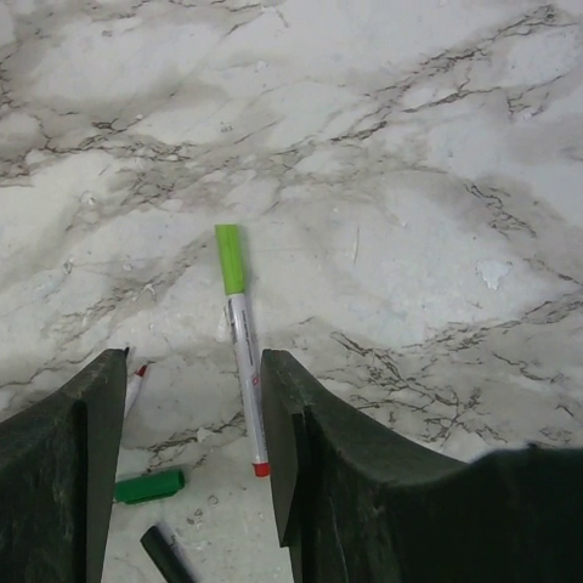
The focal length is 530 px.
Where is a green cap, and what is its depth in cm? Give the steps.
Location: (227, 231)
Edge pixels: (226, 225), (236, 293)
Apparent size = √((236 - 226)² + (293 - 225)²) = 69 px
Real size ≈ 3.9 cm
Distance = focal length · real size / apparent size = 530 · 3.9 / 69 = 30.0 cm
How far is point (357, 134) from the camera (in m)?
0.289
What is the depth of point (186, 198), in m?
0.314
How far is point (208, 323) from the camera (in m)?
0.306
